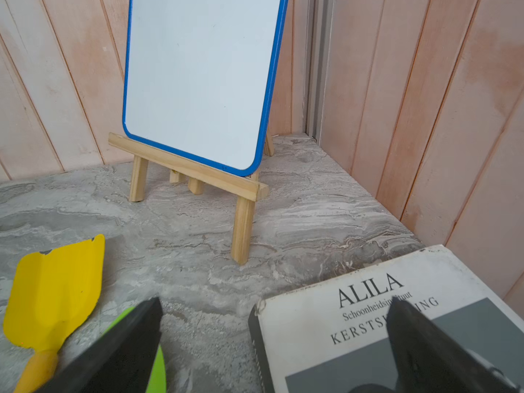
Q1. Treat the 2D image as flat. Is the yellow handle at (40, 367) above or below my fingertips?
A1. The yellow handle at (40, 367) appears below the fingertips in the 2D image.

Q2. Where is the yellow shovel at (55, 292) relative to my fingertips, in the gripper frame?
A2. In the end effector's frame, the offset from the fingertips to the yellow shovel at (55, 292) is 20.3 centimeters left, 10.3 centimeters down and 9.0 centimeters forward.

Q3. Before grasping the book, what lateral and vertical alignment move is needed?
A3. To aim the arm at the book, jog it 2.8 centimeters right and 7.6 centimeters down.

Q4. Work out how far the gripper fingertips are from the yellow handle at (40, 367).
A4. The Euclidean distance from the gripper fingertips to the yellow handle at (40, 367) is 20.0 centimeters.

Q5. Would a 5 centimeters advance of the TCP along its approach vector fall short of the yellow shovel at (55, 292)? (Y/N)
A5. Y

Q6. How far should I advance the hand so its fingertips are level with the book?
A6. Looking down the gripper's axis, the fingertips are behind the book by 4.1 centimeters.

